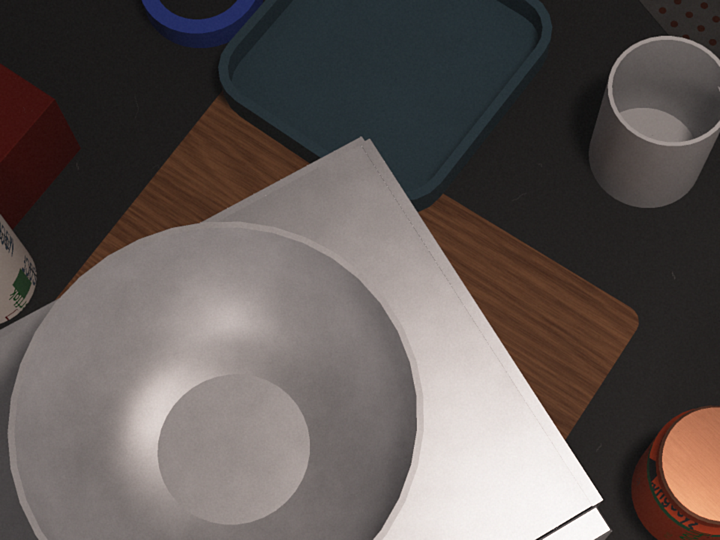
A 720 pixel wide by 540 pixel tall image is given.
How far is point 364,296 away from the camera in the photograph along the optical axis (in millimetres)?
627

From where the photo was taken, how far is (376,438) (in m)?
0.640

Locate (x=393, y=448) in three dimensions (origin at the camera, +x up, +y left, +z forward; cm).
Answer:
(-8.2, -1.5, 62.5)

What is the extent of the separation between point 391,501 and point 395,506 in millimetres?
18

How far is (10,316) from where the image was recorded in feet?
3.435

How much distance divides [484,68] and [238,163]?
21.6 cm

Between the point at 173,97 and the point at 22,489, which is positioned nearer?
the point at 22,489

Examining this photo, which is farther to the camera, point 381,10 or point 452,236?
point 381,10

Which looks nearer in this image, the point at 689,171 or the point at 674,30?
the point at 689,171

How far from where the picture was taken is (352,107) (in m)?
1.106

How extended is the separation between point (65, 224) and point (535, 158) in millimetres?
380

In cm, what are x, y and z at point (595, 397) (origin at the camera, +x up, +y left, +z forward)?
(-9.6, -17.7, 101.8)

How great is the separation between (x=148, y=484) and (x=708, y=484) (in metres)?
0.407

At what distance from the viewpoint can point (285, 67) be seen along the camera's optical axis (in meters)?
1.121

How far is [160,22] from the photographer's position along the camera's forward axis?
1.117 meters

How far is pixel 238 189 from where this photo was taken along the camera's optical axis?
108.7 cm

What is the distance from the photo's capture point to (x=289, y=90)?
3.653 ft
